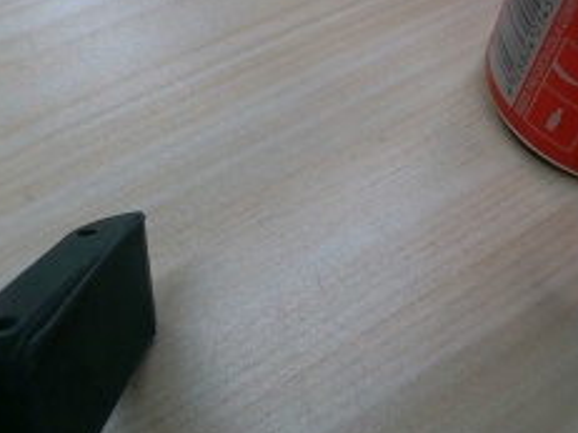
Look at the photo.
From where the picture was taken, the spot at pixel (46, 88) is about 0.132m away.
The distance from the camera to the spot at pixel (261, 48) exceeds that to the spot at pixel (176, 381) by 0.036m.
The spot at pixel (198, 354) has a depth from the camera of 0.101m.
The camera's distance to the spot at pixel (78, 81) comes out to 0.132m.
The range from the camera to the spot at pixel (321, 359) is 0.099m.
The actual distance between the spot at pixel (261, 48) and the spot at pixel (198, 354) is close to 0.075m.
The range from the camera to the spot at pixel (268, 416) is 0.095m.
